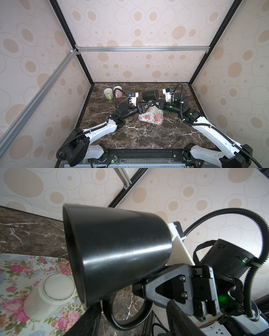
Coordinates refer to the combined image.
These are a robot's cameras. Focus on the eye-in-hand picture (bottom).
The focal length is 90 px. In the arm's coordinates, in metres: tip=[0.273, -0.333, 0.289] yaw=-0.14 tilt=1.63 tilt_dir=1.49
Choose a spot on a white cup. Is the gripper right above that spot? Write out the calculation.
White cup: at (53, 295)
Where the gripper would land: (118, 317)
Offset right in the image ≈ -0.059 m
Offset up in the image ≈ 0.100 m
Image right, in the arm's axes = (cos(yaw), sin(yaw)) = (cos(-0.14), sin(-0.14)) = (0.990, -0.140)
Image up, in the arm's axes = (-sin(yaw), cos(yaw)) = (0.140, 0.990)
Move = offset right × image right + offset up × image up = -0.059 × (0.990, -0.140) + 0.100 × (0.140, 0.990) = (-0.044, 0.107) m
New position = tip + move = (0.273, -0.333) + (-0.044, 0.107) = (0.229, -0.226) m
Length of the move = √((-0.044)² + 0.107²) = 0.116 m
Lined up (within 0.02 m)? 0.116 ≥ 0.02, so no
